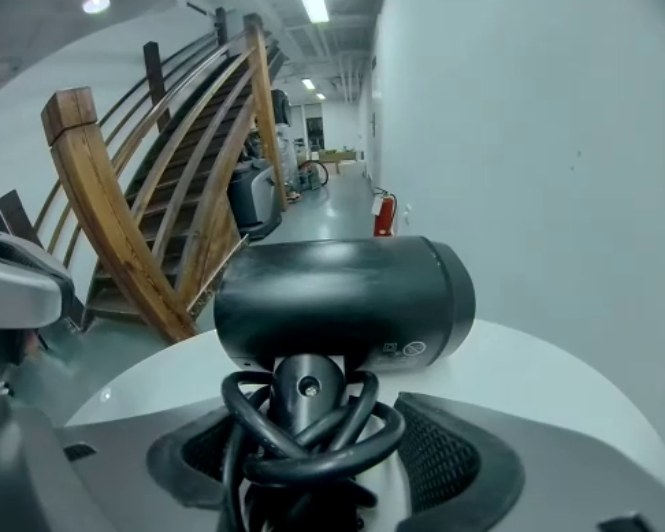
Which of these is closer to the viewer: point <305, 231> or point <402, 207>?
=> point <402, 207>
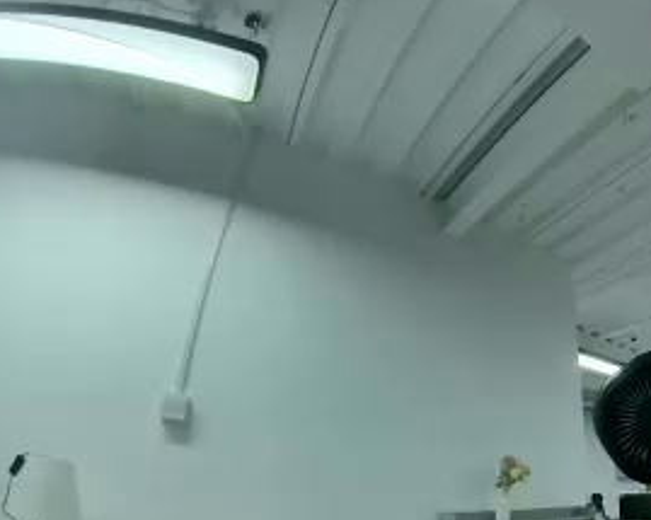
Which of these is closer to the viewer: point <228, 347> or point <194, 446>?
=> point <194, 446>
